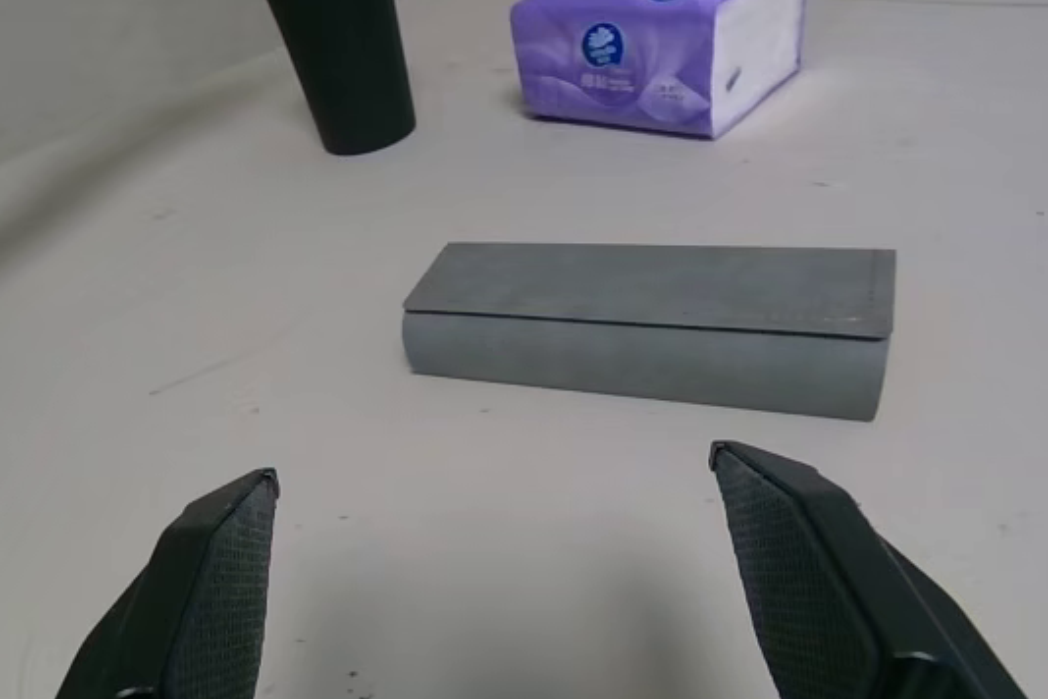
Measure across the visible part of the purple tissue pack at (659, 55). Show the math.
Real size ≈ 14.7 cm
Endpoints: (517, 55), (799, 55)
Apparent size = 799 - 517 = 282 px
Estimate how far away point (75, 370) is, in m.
0.351
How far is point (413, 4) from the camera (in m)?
0.697
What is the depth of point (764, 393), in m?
0.233
